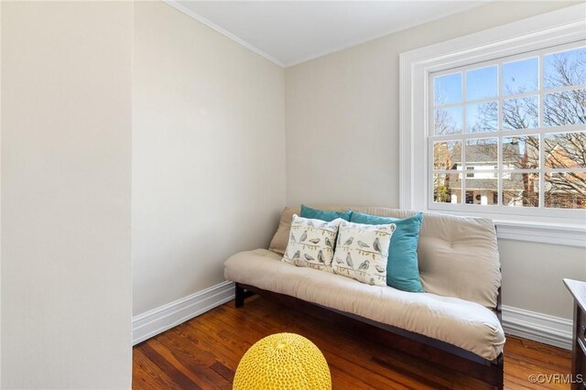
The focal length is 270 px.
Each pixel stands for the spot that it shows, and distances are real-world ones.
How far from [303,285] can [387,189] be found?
120cm

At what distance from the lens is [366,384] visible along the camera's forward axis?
148cm

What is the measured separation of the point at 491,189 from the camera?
7.00 ft

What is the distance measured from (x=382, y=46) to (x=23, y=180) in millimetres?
2672

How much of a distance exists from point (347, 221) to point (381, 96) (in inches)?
46.4

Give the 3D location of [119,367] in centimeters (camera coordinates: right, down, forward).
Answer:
(-43, 43, 68)

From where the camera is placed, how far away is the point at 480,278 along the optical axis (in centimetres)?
172

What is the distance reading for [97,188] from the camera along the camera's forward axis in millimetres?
635

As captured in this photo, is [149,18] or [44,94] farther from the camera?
[149,18]

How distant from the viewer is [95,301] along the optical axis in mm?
635

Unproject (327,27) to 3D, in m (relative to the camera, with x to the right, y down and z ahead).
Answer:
(0.30, -1.45, 2.35)

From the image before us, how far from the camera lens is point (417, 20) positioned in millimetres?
2236

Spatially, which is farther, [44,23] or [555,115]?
[555,115]

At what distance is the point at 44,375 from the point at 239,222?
79.9 inches

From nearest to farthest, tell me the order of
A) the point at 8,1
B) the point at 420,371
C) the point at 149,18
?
the point at 8,1 < the point at 420,371 < the point at 149,18

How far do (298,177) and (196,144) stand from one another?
1188mm

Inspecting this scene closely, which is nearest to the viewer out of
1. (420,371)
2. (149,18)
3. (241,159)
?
(420,371)

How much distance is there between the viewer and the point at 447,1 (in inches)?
79.0

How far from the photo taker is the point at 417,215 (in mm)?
2027

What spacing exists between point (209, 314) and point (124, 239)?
6.03 ft

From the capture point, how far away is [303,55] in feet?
9.30

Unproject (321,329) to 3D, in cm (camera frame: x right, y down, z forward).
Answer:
(22, 100, 203)
